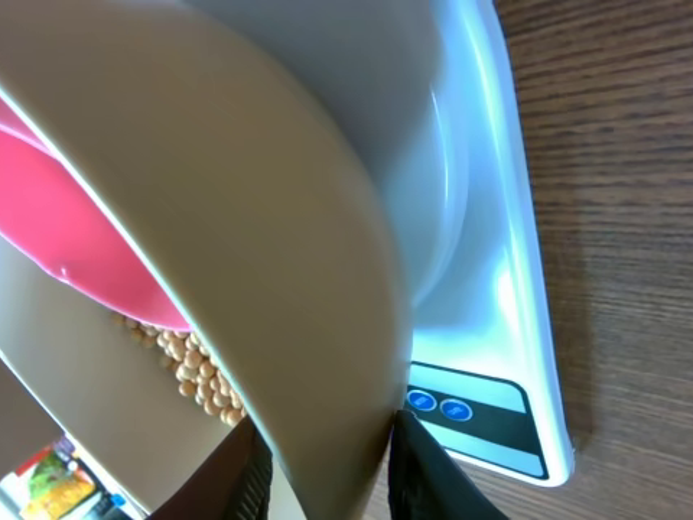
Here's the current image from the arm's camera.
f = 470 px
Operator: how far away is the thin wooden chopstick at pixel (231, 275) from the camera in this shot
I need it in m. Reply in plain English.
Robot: I can't find the thin wooden chopstick in this picture.
Operator: Find a bowl and give the pixel.
Robot: (306, 217)
